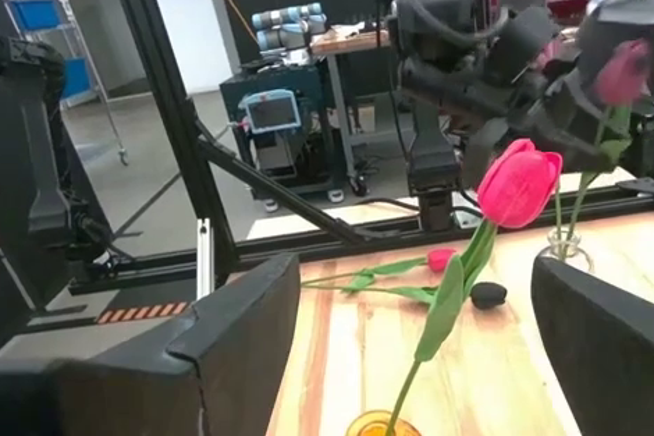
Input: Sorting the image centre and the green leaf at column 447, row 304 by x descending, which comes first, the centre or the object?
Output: The object
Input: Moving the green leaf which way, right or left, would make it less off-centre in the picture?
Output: Left
